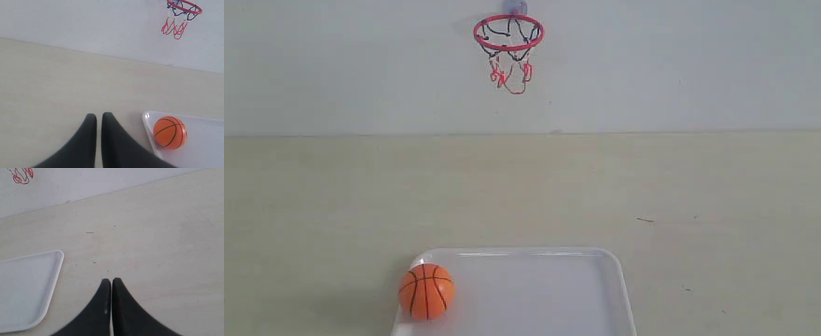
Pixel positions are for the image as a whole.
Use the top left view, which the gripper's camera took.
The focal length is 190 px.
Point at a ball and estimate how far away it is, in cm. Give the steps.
Pixel: (170, 132)
Edges: (170, 116), (170, 149)
Apparent span = 149 - 116 = 33 px
True span: about 5.9 cm
Depth = focal length * true span / apparent span = 190 * 5.9 / 33 = 34.0 cm
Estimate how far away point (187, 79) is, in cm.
65.8
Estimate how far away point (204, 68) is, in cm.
73.8
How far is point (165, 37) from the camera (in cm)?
66.3
